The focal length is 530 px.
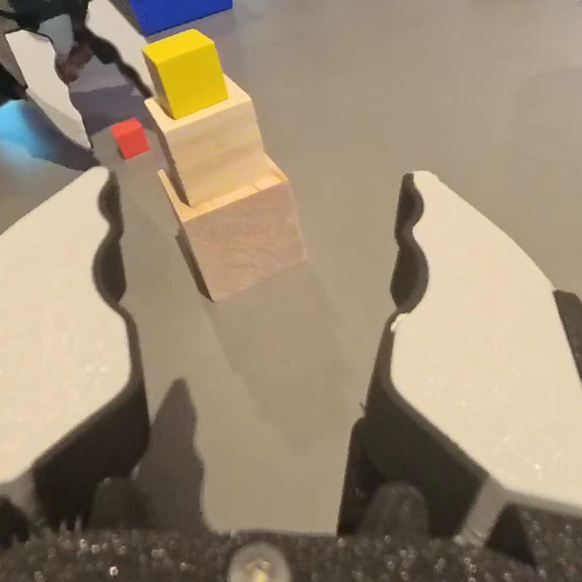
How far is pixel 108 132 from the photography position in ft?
1.371

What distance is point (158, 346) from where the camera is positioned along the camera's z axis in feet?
0.803

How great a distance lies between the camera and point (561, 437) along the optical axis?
72 millimetres

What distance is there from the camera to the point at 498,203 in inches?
10.64

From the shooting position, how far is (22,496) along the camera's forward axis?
0.063 metres

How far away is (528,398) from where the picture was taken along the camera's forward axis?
7.6 centimetres

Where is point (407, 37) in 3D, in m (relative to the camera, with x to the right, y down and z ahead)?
(0.100, -0.223, 0.439)

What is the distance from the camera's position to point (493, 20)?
42.8 centimetres

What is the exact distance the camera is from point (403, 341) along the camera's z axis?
0.270ft

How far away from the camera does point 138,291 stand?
27.4 centimetres
